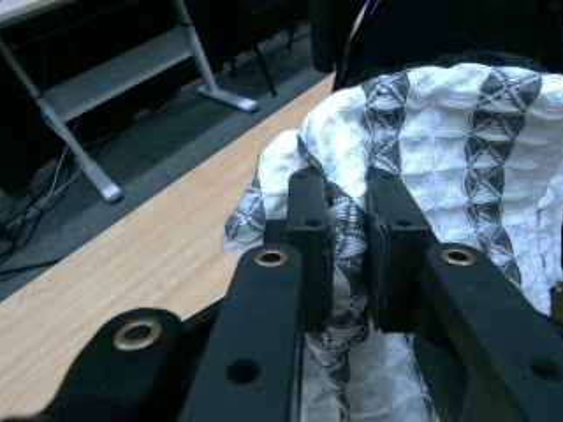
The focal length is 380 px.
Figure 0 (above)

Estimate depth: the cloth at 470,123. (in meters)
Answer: Approximately 0.11m.
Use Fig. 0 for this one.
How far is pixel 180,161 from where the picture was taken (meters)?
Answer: About 1.75m from the camera.
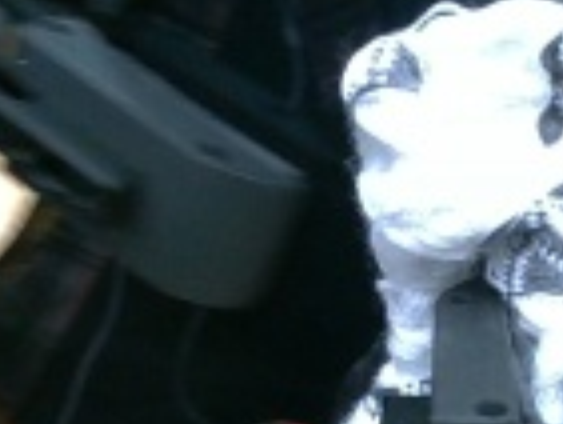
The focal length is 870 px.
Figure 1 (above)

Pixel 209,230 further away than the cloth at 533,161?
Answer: yes
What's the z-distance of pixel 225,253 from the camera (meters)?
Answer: 0.12m or so.
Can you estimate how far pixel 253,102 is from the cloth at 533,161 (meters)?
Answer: That's roughly 0.09m.
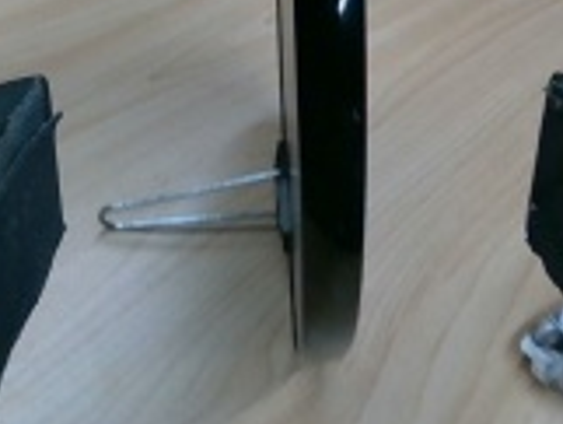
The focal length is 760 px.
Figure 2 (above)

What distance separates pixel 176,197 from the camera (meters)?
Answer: 0.31m from the camera.
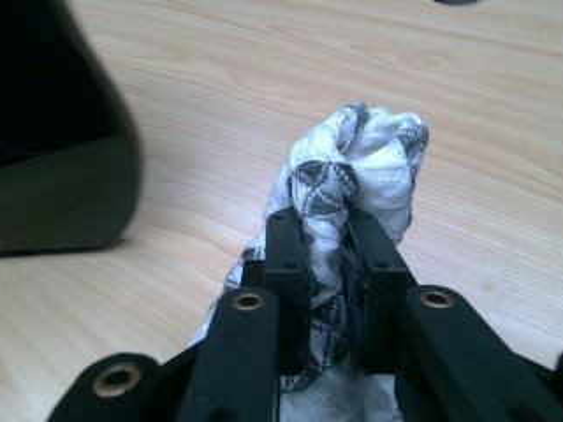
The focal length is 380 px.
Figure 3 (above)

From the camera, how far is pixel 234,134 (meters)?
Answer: Looks like 0.25m.
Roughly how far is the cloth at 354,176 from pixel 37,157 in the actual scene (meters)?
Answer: 0.15m
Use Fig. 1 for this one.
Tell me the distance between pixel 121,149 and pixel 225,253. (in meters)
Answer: About 0.02m.
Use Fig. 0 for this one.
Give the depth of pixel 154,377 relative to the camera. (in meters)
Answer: About 0.05m.
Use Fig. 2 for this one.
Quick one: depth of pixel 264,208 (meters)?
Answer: Maybe 0.31m.
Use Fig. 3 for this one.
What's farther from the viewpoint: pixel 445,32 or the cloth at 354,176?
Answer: That would be pixel 445,32.
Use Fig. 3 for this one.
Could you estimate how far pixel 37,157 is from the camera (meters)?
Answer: Depth: 0.17m.
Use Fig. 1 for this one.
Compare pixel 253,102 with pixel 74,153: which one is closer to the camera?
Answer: Pixel 74,153 is closest.
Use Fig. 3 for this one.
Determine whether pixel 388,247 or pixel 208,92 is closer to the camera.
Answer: Pixel 388,247 is closer to the camera.
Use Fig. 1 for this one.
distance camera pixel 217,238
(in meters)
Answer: Its depth is about 0.12m.
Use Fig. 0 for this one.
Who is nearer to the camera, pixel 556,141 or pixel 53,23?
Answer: Pixel 556,141 is nearer the lens.
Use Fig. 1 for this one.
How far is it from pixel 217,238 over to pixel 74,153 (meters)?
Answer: 0.02m
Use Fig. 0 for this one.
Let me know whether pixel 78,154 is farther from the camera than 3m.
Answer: no
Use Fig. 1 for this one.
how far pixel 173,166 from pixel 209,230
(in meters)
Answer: roughly 0.01m
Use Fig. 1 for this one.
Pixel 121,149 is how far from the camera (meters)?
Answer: That's 0.12m.
